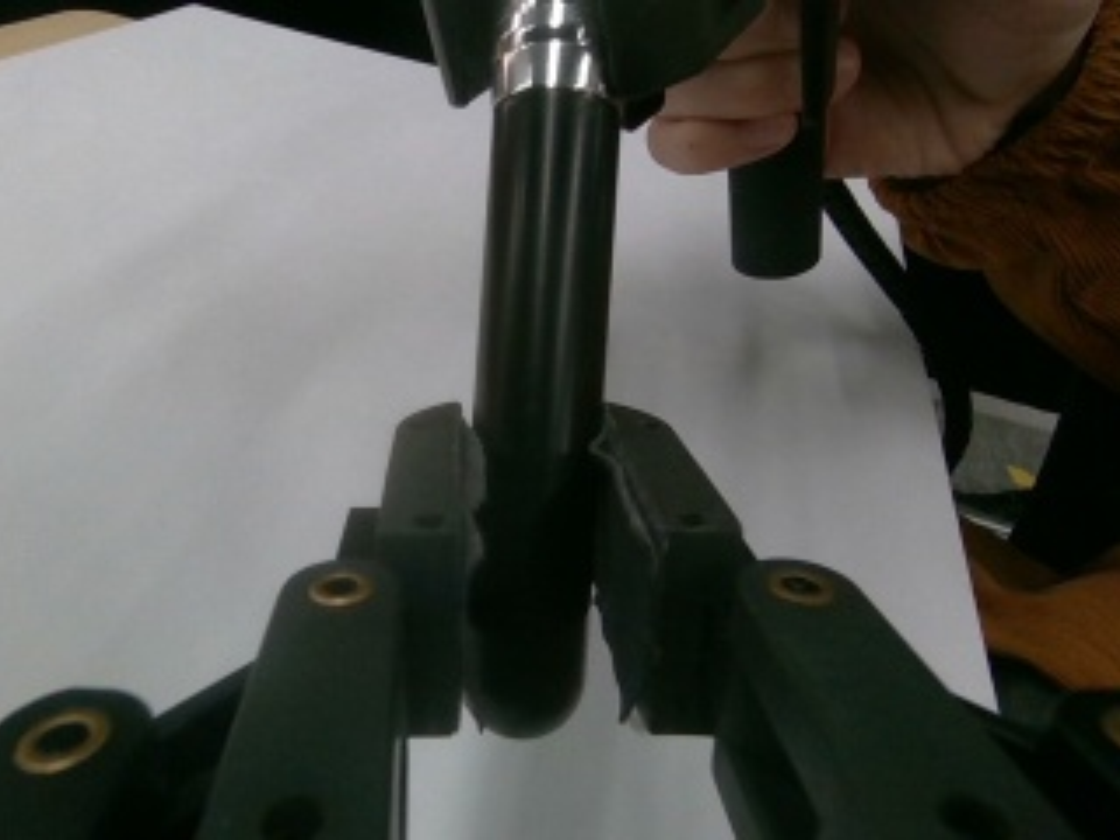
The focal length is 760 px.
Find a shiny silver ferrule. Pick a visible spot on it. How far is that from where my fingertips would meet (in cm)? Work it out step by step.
Where the fingertips would meet: at (520, 470), depth: about 11.4 cm
Shiny silver ferrule: at (544, 57), depth: about 8.4 cm
Forward = object depth - fingertip depth = 8.4 - 11.4 = -3.0 cm
Right of the fingertips: about 0.0 cm
Down from the fingertips: about -4.8 cm
Total distance = sqrt(forward^2 + right^2 + down^2) = sqrt((-3.0)^2 + 0.0^2 + (-4.8)^2) = 5.7 cm
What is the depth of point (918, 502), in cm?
24.1
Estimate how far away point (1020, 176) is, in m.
0.223
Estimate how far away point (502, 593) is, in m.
0.089
